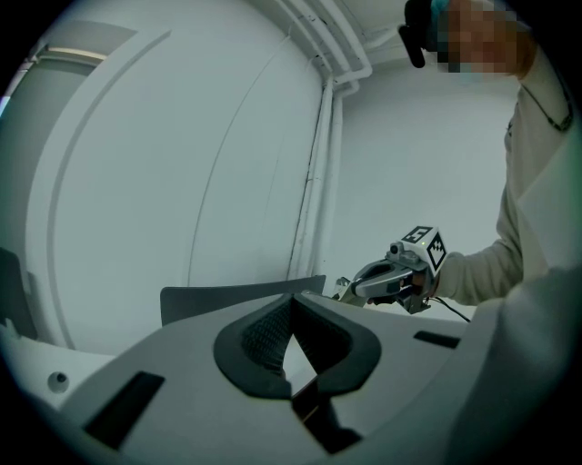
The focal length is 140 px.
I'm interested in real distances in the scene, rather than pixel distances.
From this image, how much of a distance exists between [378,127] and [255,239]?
1.452 m

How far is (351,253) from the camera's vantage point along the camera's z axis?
3.119 feet

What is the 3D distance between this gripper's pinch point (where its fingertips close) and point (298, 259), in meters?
0.637

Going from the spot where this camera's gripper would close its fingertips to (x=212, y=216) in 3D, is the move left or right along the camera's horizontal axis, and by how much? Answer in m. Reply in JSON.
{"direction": "left", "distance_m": 0.283}

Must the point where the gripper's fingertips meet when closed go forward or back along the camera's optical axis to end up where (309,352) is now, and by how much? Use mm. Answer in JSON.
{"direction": "back", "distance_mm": 35}

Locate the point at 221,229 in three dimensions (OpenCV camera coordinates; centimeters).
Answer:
(-25.5, -0.4, 47.0)

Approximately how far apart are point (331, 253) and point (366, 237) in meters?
0.285

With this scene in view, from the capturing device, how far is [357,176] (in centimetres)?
102.1

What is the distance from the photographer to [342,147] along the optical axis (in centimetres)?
113.5

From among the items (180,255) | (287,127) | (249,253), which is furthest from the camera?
(287,127)

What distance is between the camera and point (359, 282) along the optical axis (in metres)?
0.211

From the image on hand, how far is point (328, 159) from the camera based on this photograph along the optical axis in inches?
38.04

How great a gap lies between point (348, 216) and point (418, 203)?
52.8 centimetres

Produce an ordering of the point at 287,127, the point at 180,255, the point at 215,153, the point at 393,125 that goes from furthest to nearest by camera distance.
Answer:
the point at 393,125 > the point at 287,127 > the point at 215,153 > the point at 180,255

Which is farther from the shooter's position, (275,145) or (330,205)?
(330,205)

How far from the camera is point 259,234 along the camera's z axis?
60.2 centimetres

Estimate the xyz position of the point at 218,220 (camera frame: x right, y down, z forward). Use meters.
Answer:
(-0.261, -0.037, 0.458)

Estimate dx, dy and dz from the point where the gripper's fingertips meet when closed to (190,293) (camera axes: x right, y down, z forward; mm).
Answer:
(-277, 116, 189)

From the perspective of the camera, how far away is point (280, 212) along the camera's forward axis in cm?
68.7

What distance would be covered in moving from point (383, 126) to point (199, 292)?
1717 mm

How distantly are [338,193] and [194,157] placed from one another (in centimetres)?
101.2

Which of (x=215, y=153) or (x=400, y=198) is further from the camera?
(x=400, y=198)

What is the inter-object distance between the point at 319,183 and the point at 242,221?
48.0cm

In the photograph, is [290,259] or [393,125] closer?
[290,259]

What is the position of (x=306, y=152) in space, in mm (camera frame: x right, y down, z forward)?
(98, -499, 799)

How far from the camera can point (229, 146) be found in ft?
1.466

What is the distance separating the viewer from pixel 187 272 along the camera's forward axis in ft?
1.266
